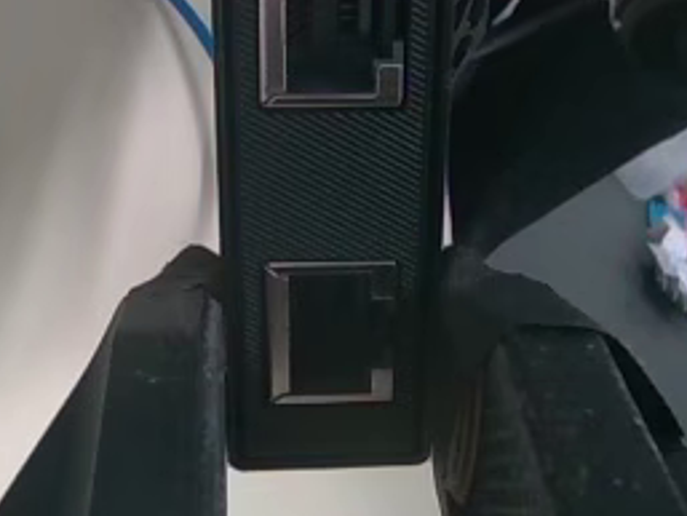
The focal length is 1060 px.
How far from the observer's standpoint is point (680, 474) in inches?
2.79

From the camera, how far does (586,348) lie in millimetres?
80

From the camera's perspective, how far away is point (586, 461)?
0.225 ft

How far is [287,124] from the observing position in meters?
0.09

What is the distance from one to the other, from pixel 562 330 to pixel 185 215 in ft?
0.75

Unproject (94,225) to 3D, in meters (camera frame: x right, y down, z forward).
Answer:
(-0.065, -0.008, 0.274)

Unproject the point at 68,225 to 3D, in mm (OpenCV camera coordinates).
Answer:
(-71, -8, 268)

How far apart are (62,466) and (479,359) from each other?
0.03 m

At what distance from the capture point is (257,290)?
9.5 centimetres

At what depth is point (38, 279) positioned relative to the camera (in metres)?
0.25

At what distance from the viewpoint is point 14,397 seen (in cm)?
22.7

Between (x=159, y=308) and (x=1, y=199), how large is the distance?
186mm

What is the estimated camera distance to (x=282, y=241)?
94 mm

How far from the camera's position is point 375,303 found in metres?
0.10

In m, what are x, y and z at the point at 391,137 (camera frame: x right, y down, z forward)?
(0.004, -0.010, 0.092)
